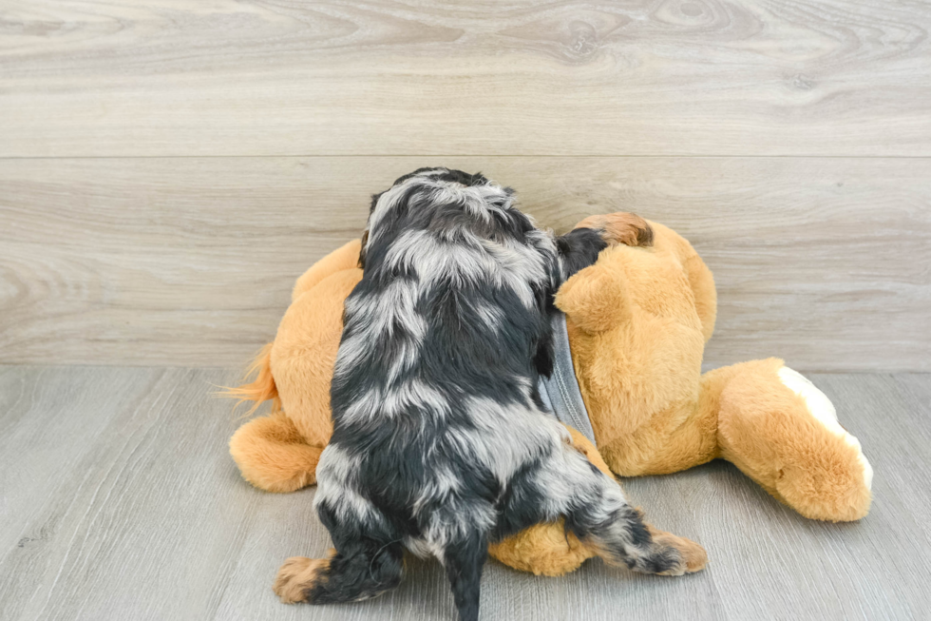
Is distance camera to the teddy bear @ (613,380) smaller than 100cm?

Yep.

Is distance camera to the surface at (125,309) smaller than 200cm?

Yep.

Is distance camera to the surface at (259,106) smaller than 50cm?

Nope.

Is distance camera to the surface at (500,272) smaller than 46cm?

Nope.

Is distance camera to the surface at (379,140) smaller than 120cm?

Yep.

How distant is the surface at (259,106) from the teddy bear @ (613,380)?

34.0cm.

